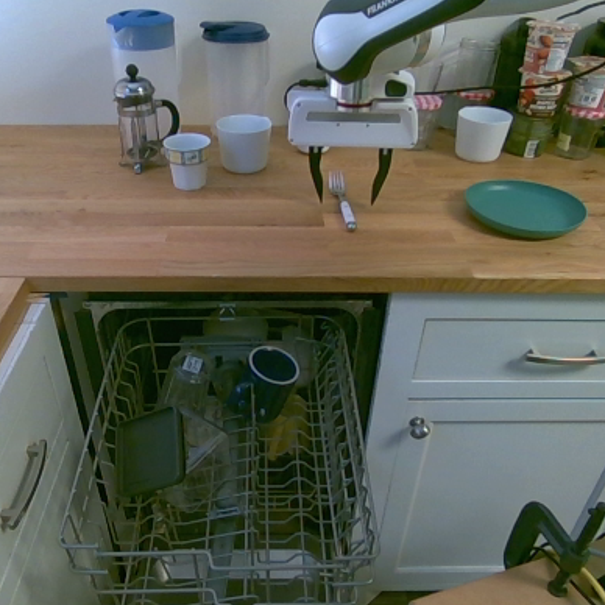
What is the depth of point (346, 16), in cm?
73.1
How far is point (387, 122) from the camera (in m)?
0.937
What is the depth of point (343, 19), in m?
0.735
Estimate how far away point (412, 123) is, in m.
0.928
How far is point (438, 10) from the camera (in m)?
0.645
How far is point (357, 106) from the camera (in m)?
0.918
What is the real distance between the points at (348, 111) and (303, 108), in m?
0.068
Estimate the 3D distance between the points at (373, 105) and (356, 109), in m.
0.027
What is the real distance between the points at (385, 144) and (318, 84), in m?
0.136
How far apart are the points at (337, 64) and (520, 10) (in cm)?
21.3
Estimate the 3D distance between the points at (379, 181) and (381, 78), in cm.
16.6
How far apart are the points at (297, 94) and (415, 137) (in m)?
0.192
